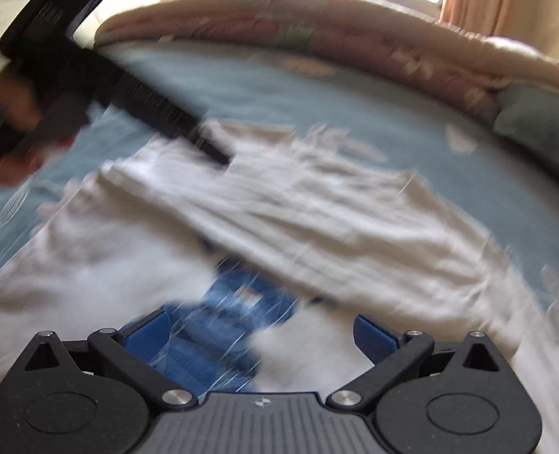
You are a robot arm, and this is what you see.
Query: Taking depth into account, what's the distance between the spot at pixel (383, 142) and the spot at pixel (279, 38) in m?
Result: 0.583 meters
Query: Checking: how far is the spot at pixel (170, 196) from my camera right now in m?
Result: 0.249 meters
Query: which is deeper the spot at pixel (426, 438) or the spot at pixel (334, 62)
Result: the spot at pixel (334, 62)
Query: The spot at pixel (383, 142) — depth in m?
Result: 0.379 meters
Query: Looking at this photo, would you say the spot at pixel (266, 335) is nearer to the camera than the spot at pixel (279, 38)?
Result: yes
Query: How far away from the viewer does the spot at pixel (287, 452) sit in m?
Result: 0.040 meters
